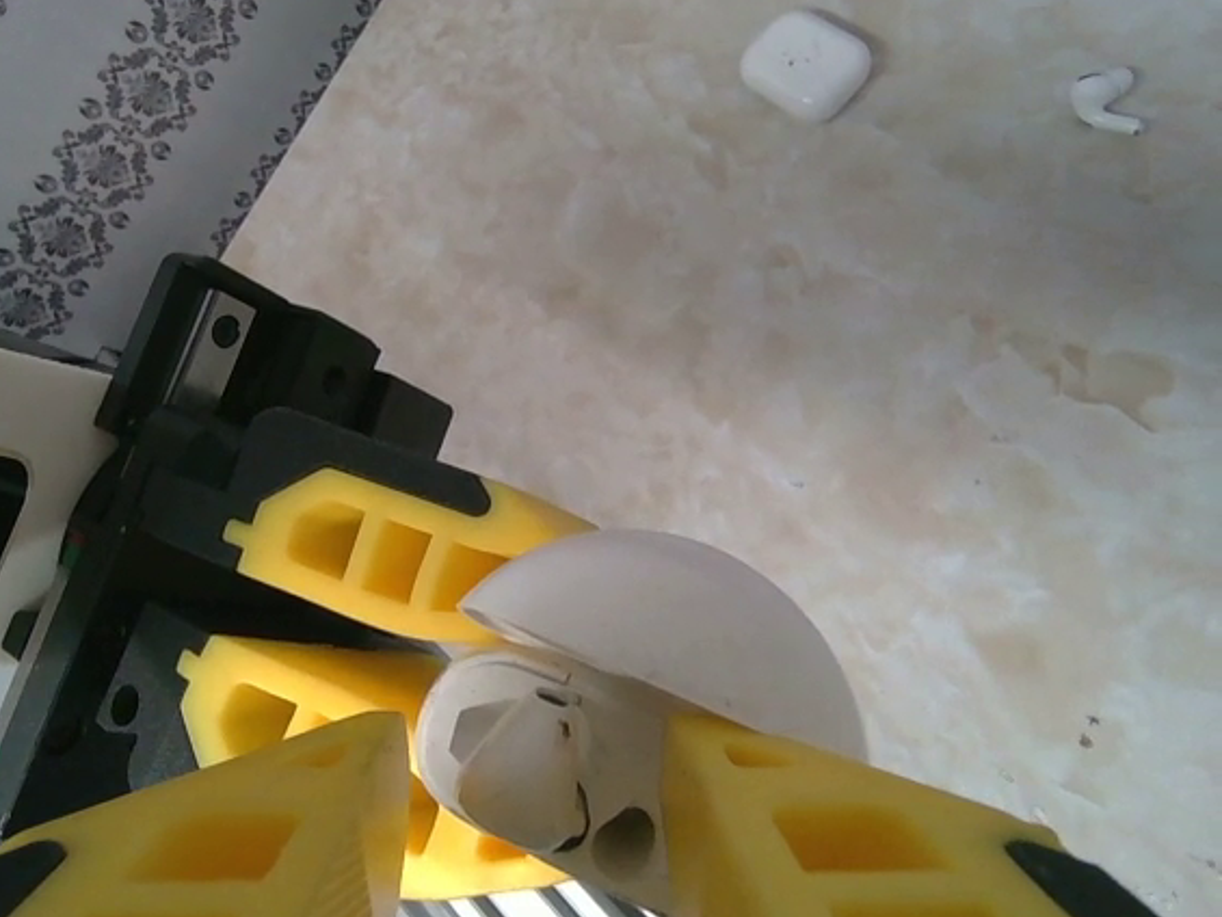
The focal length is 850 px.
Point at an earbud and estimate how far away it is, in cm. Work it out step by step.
Position in the image: (1095, 91)
Opposite edges: (1099, 71), (1111, 131)
Apparent size = √((1111 - 1099)² + (131 - 71)²) = 61 px
Physical size ≈ 2.6 cm
Distance from the camera = focal length · physical size / apparent size = 850 · 2.6 / 61 = 36.2 cm
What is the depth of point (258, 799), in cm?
7.0
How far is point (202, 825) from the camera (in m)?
0.070
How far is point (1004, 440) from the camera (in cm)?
34.6
